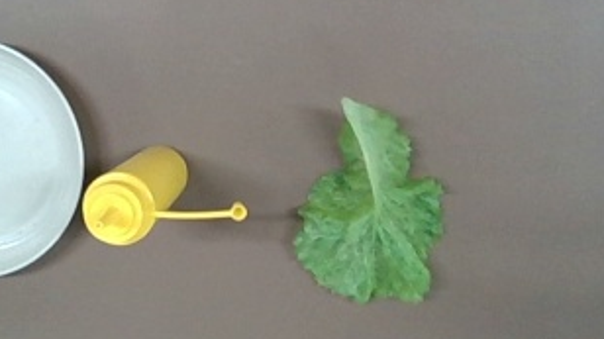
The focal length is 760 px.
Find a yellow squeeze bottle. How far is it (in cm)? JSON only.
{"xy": [122, 204], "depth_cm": 47.4}
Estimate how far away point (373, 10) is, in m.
0.599
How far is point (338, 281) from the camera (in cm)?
61.2
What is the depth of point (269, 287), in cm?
62.6
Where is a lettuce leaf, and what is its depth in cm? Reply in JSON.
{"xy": [365, 240], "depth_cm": 59.7}
